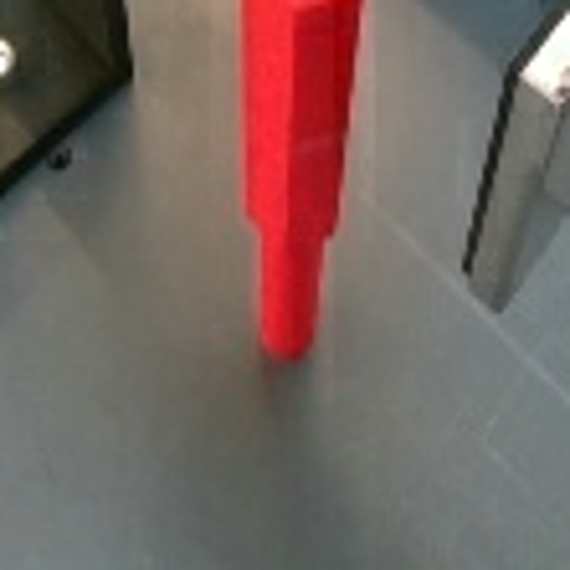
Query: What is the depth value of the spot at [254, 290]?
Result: 218mm
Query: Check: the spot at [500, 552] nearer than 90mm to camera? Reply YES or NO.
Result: NO
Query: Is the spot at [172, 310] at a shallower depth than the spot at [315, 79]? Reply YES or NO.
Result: NO
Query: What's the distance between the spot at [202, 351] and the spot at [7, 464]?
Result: 52mm
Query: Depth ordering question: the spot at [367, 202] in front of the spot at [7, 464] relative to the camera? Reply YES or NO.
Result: NO
